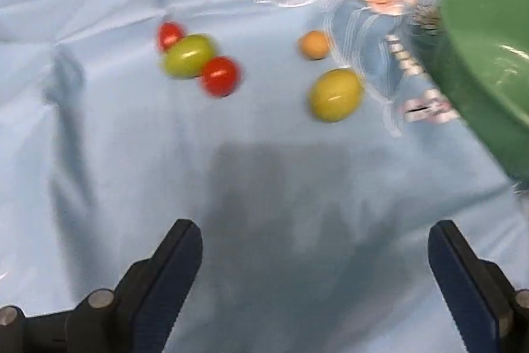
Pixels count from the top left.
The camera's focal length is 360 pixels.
For grasp planning: is the width of the yellow-green fruit @ (336, 94) less than 1.8 centimetres?
Answer:
no
Vertical direction only, in the image: which way is the cloth @ (32, 153) from the yellow-green fruit @ (336, 94), up or down?
Answer:
down
camera-relative depth of the green bowl @ (514, 62) versus the cloth @ (32, 153): closer or farther?
Answer:
farther
